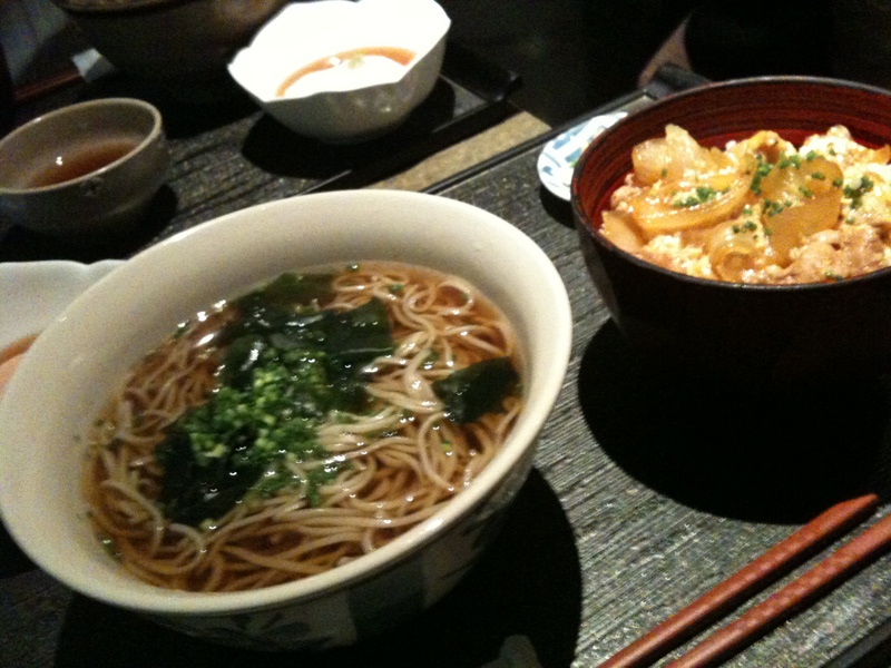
Compute the norm of the vector from the white plate at (570,153) to the soba noodles at (309,450).
21.8 centimeters.
Estimate depth: the orange sauce at (343,59).
63.4 centimeters.
Checking: how far is the soba noodles from my camera right now?
36.8 centimeters.
Estimate how far the cooked onion slice at (800,203) lies from the orange sauce at (343,59) in the physical scene.
32.4 centimeters.
distance from camera to the spot at pixel (879,339)?
34.4 centimeters.
